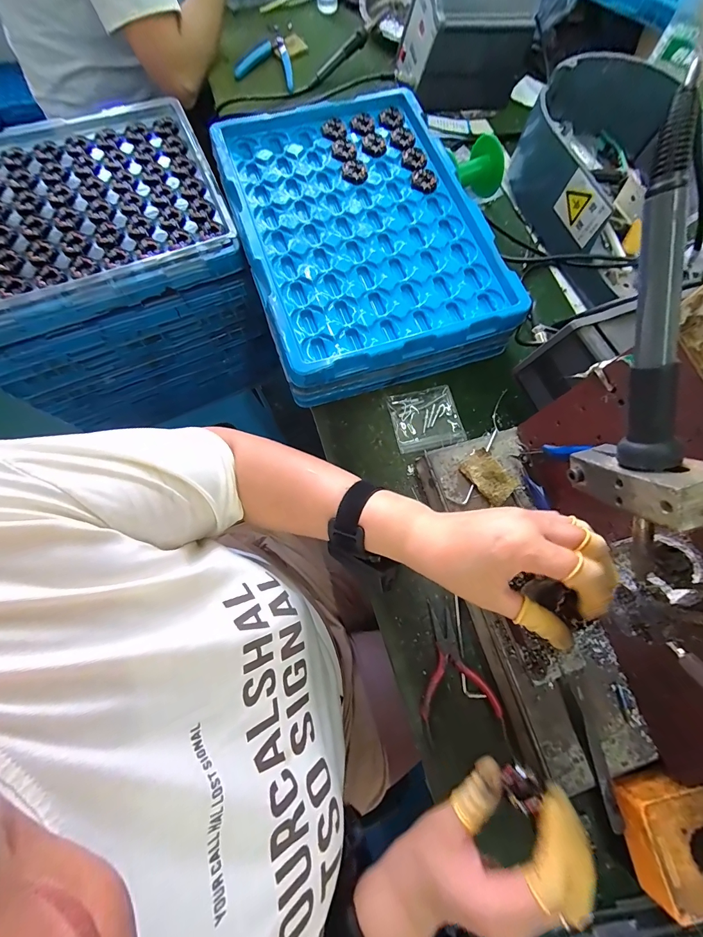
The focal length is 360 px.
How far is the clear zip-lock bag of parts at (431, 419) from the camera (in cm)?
41.9
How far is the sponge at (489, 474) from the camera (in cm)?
34.5
